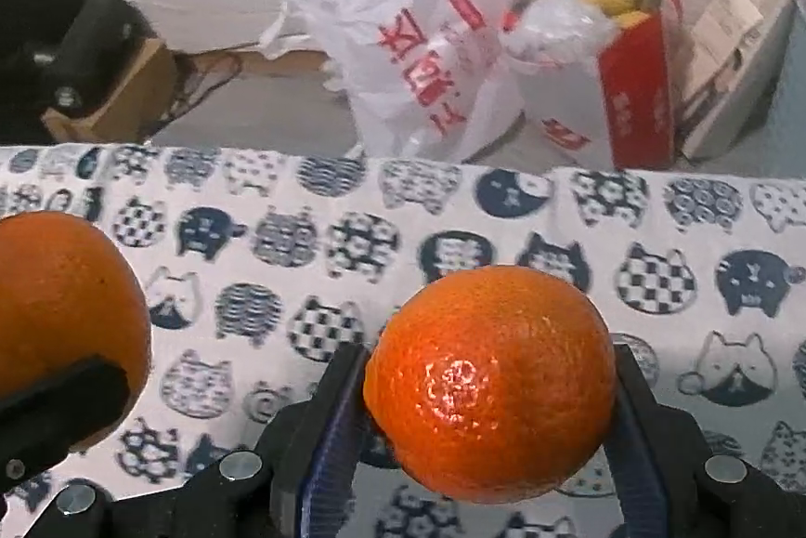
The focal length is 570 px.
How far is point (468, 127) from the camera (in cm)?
77.0
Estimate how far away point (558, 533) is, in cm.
22.4
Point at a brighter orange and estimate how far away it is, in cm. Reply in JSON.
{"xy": [487, 388], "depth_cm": 8.9}
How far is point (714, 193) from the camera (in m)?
0.28
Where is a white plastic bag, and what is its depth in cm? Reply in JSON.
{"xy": [409, 16], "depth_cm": 65.7}
